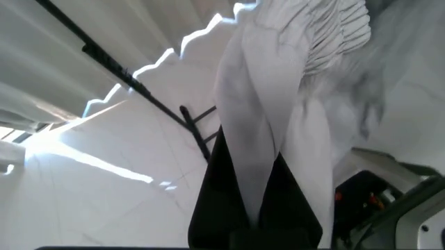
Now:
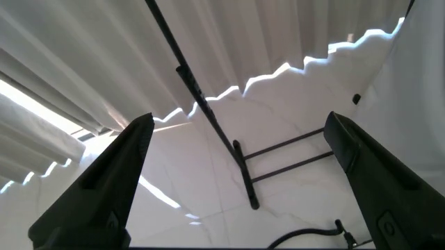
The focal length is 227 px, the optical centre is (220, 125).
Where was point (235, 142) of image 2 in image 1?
[181, 107]
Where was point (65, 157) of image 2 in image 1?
[4, 164]
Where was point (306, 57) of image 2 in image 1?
[236, 5]
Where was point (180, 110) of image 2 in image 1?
[119, 85]
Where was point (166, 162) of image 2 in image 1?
[118, 143]
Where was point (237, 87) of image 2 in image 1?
[172, 50]
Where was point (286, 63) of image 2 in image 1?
[217, 14]
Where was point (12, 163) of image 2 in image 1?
out of view
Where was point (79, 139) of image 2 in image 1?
[14, 141]
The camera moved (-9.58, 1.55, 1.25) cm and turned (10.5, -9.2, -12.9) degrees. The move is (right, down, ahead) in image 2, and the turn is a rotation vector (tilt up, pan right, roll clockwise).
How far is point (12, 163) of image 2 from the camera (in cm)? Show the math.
In image 1: out of view, so can't triangulate
Estimated depth ≈ 159.9 cm
